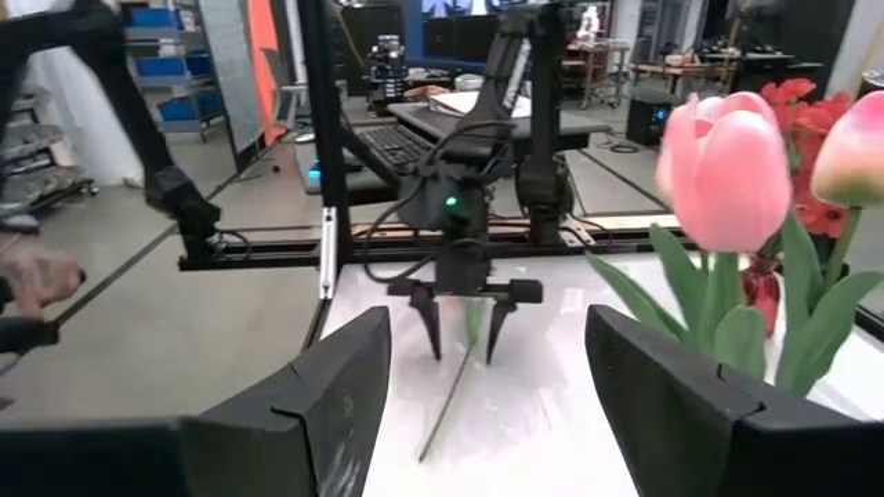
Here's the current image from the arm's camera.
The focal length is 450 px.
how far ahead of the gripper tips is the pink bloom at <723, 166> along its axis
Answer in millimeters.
34 mm
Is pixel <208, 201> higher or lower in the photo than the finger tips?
higher
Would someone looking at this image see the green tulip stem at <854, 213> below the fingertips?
no
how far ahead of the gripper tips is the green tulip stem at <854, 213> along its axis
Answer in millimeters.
92 mm
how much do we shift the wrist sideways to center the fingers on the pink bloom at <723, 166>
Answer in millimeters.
right 70 mm
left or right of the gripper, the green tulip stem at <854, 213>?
right
